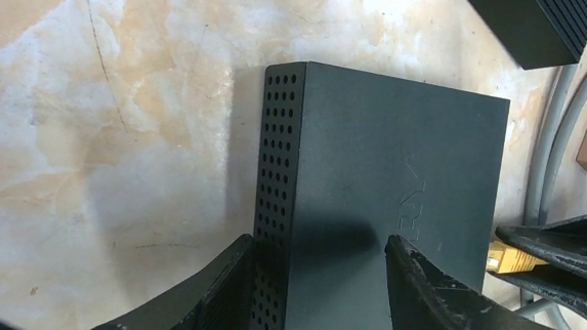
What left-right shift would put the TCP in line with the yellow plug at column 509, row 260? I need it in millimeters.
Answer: 88 mm to the right
